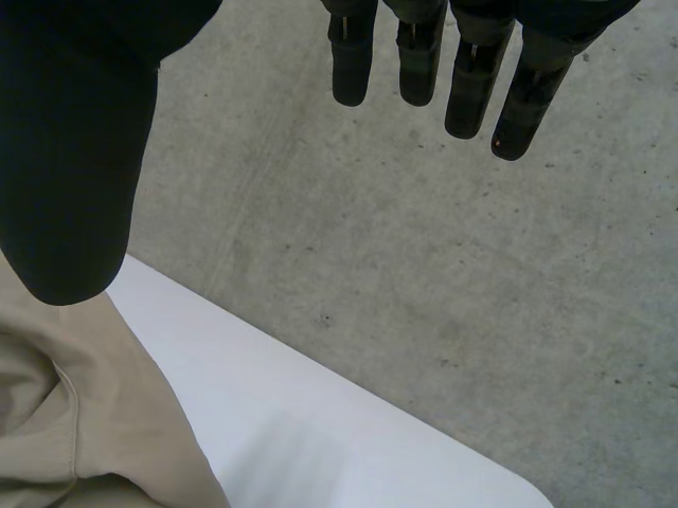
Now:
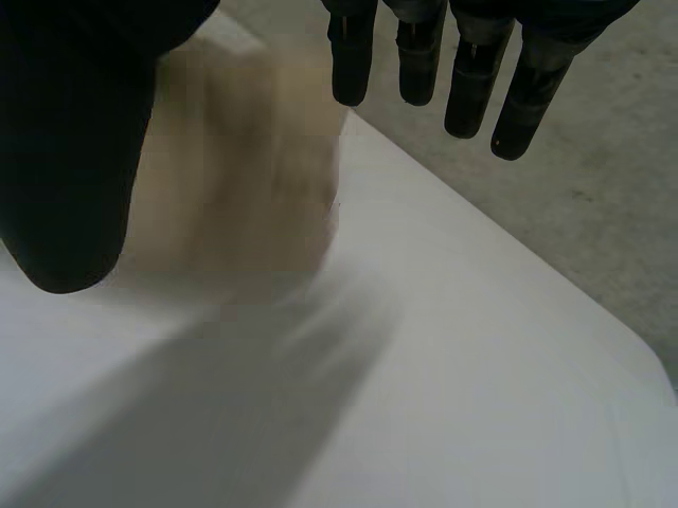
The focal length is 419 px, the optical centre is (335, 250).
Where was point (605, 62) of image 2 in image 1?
[435, 253]
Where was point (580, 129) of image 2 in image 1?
[430, 307]
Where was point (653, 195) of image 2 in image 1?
[503, 355]
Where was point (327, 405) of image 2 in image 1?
out of view
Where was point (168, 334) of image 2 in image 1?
out of view
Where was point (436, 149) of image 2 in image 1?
[313, 338]
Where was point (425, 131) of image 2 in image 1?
[299, 323]
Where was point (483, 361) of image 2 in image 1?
out of view
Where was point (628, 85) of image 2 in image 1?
[457, 269]
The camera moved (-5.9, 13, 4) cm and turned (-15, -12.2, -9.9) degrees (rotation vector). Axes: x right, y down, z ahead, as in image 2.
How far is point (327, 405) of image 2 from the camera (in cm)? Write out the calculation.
Match in image 1: out of view, so can't triangulate
Estimated depth ≈ 22.3 cm
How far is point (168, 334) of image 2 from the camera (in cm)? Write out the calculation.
Match in image 1: out of view, so can't triangulate
Estimated depth ≈ 20.6 cm
